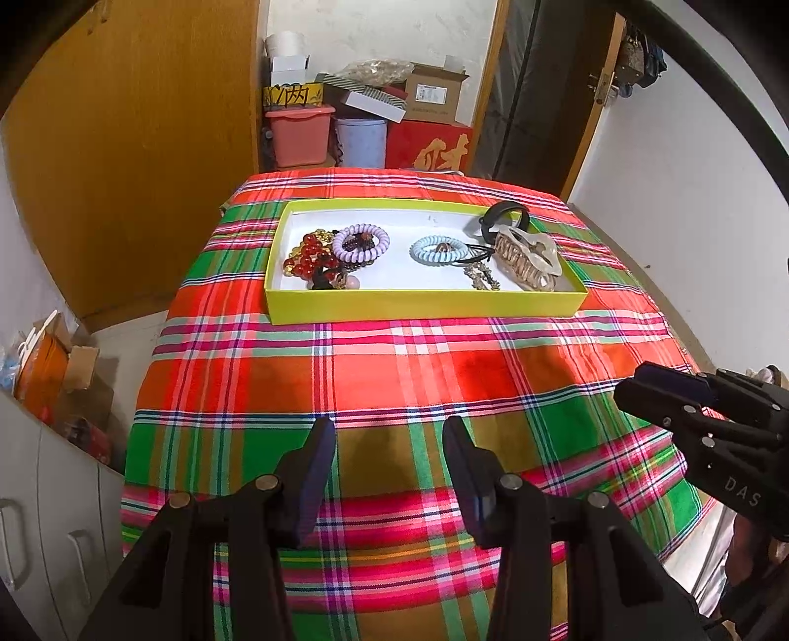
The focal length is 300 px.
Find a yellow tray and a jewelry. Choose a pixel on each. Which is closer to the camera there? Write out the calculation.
Yellow tray: pixel (407, 221), depth ≈ 32.2 cm
Jewelry: pixel (431, 250), depth ≈ 28.3 cm
Comparison: 28.3 < 32.2
Closer: jewelry
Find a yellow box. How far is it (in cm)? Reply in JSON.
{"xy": [289, 305], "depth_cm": 20.2}
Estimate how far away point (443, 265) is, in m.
0.283
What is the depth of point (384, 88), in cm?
78.0
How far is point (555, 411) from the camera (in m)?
0.196
